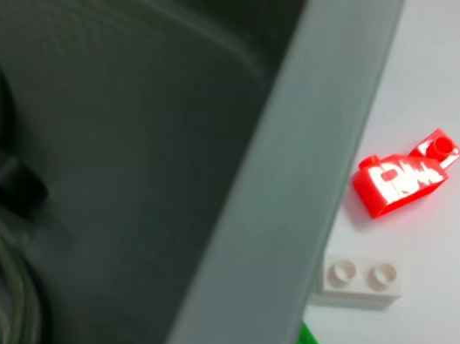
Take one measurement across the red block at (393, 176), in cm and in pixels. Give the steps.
Physical size ≈ 4.9 cm
Edges: (358, 193), (458, 148)
Size in the image = √((458 - 358)² + (193 - 148)²) = 110 px
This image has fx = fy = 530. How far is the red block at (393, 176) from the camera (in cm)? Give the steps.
Distance = focal length × physical size / size in the image = 530 × 4.9 / 110 = 23.6 cm
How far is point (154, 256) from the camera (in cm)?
20.7
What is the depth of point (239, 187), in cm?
5.5
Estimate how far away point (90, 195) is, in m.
0.212
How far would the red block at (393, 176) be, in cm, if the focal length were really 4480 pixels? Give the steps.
Distance = focal length × physical size / size in the image = 4480 × 4.9 / 110 = 199.6 cm
